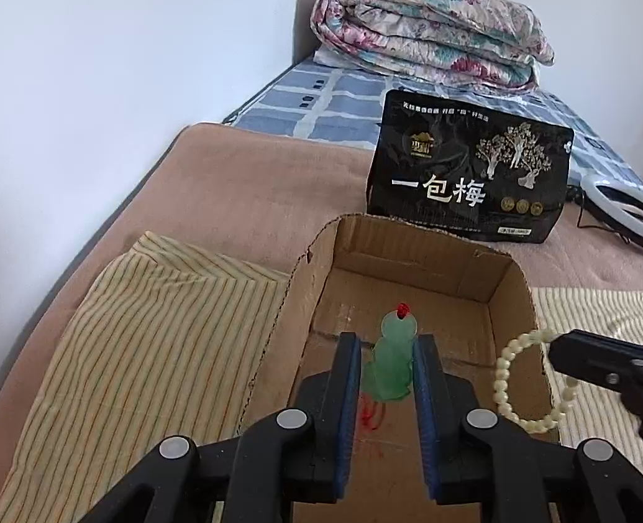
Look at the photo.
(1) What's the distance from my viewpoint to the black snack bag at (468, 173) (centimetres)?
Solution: 39.8 centimetres
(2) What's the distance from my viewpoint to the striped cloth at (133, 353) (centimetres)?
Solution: 27.0 centimetres
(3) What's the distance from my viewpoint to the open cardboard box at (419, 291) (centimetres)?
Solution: 34.1 centimetres
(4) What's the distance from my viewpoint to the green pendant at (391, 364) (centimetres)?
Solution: 12.6 centimetres
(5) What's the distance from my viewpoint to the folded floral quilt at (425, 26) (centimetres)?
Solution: 92.9 centimetres
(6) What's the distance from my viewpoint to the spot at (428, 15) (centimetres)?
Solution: 89.9 centimetres
